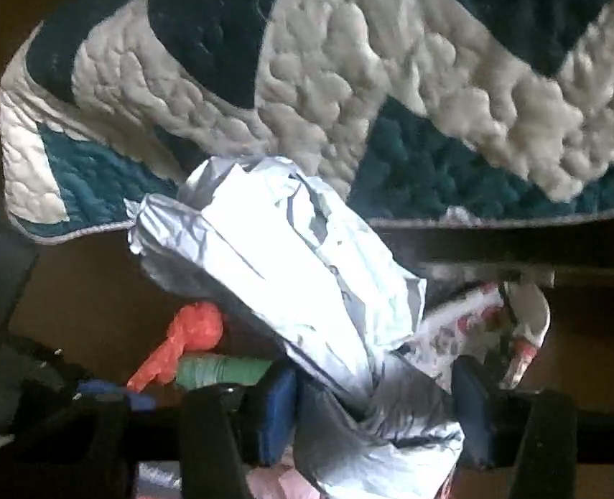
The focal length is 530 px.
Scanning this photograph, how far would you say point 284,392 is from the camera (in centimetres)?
11.8

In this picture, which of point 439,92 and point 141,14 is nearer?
point 439,92

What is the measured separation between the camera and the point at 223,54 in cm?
24.1

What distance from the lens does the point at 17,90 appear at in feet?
1.12

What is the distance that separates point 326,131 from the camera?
0.883 feet

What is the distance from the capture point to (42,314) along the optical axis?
0.81m

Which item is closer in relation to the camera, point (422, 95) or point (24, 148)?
point (422, 95)

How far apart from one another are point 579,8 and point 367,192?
0.568 feet

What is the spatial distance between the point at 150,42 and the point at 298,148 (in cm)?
10.0

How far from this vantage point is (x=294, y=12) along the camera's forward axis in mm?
216

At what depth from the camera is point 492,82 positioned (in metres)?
0.21

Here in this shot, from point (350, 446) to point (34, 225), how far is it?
414mm

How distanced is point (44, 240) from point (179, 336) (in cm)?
18.8

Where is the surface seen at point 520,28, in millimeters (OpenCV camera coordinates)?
(81, -87, 183)

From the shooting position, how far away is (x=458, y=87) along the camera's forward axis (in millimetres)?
219

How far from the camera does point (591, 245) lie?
0.36 m

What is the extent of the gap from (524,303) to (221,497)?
16.98 inches

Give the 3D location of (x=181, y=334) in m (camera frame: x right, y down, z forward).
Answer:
(-0.141, 0.093, 0.578)

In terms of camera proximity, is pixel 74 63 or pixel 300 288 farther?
pixel 74 63

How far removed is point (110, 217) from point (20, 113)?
0.13 meters

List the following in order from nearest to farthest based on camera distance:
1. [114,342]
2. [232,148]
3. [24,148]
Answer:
1. [232,148]
2. [24,148]
3. [114,342]

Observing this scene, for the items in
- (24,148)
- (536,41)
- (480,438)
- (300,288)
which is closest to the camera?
(480,438)

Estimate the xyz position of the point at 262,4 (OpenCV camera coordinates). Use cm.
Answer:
(-2.2, -10.9, 22.2)
